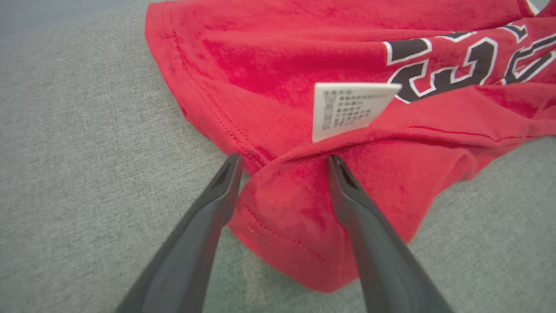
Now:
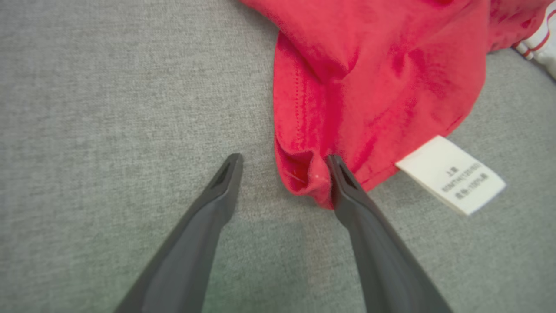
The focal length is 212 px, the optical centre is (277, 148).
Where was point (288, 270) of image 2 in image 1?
out of view
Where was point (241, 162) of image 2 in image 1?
moved
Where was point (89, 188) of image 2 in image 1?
out of view
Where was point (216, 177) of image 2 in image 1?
on the gripper
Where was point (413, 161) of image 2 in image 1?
out of view
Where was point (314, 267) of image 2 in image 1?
out of view
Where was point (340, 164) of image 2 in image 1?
on the gripper
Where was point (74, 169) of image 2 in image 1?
out of view
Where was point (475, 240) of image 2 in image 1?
out of view
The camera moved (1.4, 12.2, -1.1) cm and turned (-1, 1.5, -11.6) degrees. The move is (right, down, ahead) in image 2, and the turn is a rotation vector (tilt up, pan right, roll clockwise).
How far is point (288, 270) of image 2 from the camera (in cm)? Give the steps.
In image 1: out of view, so can't triangulate
Depth ≈ 8.7 cm
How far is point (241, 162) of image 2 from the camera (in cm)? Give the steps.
In image 1: it moved, so can't triangulate
Depth ≈ 9.4 cm
